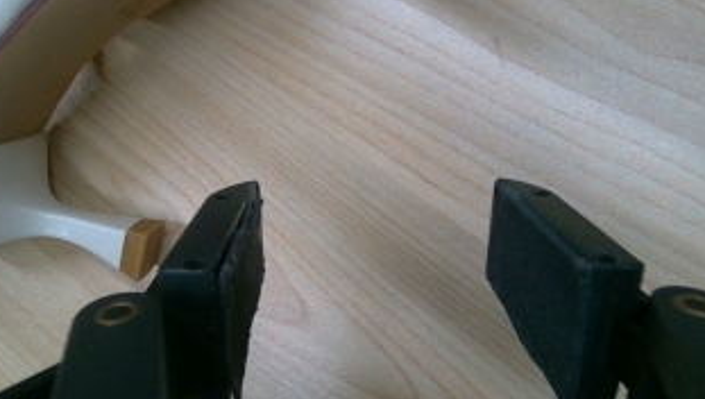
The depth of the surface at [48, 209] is 14 centimetres.
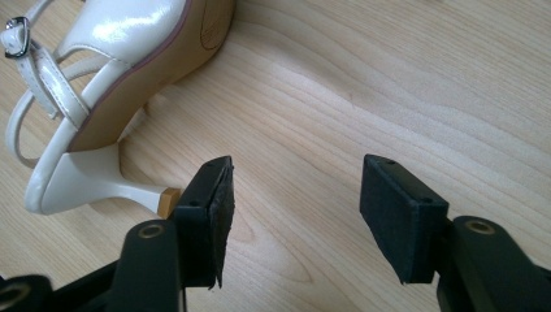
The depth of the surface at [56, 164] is 14 centimetres.
